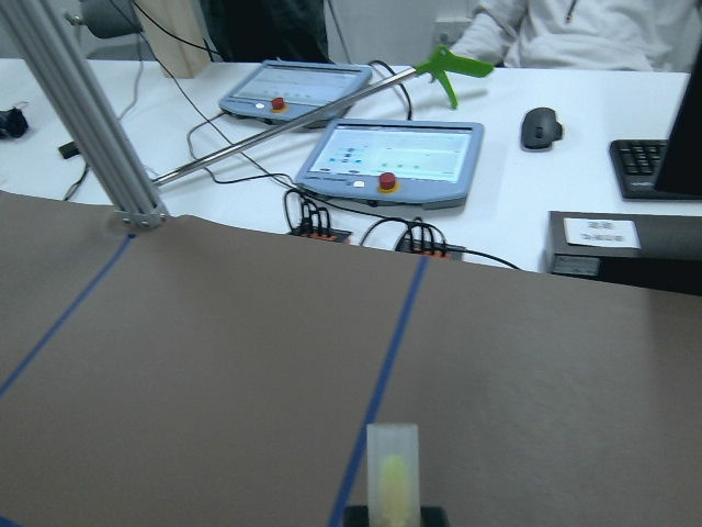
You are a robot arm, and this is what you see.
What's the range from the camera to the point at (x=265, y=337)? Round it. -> approximately 56 cm
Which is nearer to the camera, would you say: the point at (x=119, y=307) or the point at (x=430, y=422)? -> the point at (x=430, y=422)
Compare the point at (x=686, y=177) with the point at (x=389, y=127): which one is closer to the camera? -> the point at (x=686, y=177)
